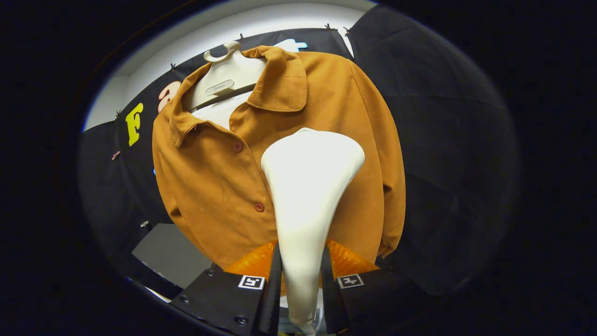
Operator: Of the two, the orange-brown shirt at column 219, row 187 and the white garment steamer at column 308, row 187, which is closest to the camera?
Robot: The white garment steamer
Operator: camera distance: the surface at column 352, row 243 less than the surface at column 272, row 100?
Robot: No
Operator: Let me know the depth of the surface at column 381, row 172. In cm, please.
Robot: About 19.3 centimeters
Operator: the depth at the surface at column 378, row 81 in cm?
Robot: About 52.6 centimeters
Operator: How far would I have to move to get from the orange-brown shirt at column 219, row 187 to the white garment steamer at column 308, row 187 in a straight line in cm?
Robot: About 15.3 centimeters
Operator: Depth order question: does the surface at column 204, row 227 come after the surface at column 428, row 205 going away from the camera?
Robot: No
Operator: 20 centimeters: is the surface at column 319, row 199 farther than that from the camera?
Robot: No
